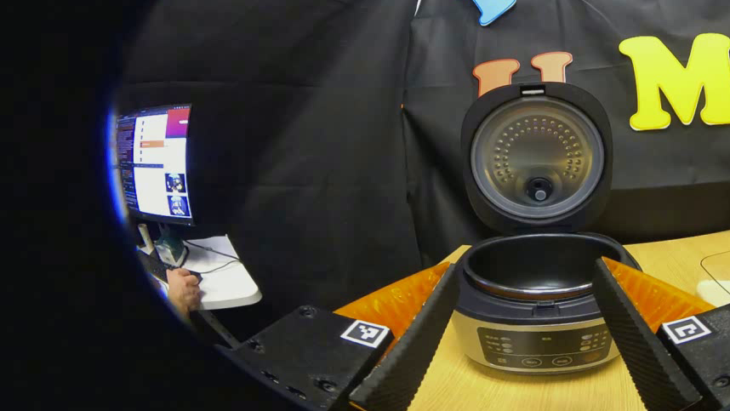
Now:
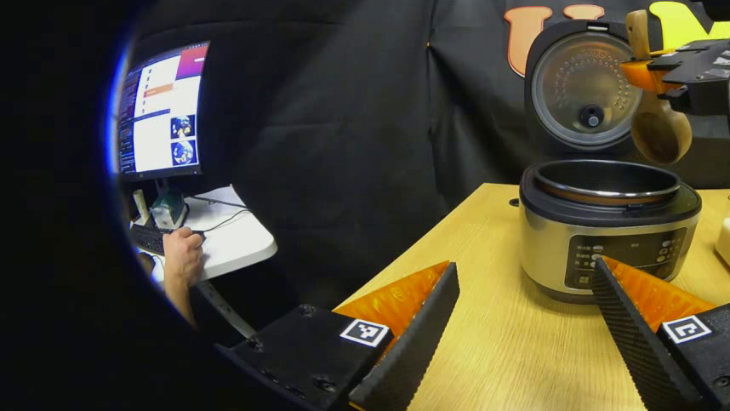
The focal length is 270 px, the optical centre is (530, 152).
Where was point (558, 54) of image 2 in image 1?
[496, 125]
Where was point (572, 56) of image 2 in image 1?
[510, 126]
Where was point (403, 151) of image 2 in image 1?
[384, 213]
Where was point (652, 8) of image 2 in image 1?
[621, 46]
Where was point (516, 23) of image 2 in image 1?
[484, 80]
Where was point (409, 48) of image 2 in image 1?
[384, 110]
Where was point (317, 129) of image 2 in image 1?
[300, 191]
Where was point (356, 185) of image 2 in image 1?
[340, 244]
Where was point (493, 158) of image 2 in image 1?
[472, 220]
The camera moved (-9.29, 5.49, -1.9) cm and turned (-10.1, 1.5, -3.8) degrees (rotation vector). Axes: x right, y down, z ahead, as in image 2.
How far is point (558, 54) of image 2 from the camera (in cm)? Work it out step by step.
In image 1: (496, 125)
Lens distortion: too large to triangulate
Estimated depth ~ 36.9 cm
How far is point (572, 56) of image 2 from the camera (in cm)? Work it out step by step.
In image 1: (510, 126)
Lens distortion: too large to triangulate
Estimated depth ~ 37.2 cm
